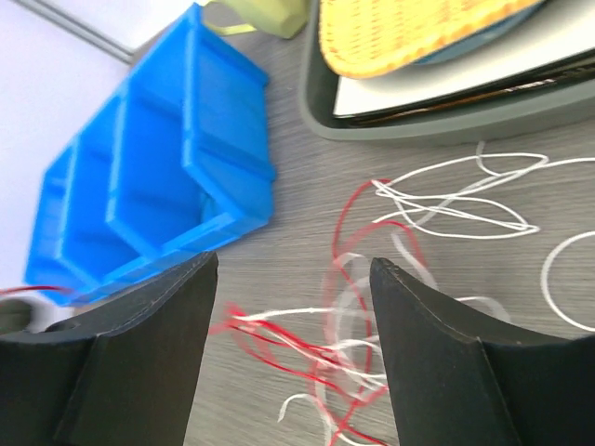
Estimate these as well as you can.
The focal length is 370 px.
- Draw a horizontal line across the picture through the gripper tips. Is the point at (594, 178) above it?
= yes
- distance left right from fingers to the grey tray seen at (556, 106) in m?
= 0.130 to the right
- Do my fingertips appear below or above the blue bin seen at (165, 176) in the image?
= below
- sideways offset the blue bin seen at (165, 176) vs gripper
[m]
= 0.165 to the left
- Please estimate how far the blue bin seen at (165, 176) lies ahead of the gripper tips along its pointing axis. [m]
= 0.253
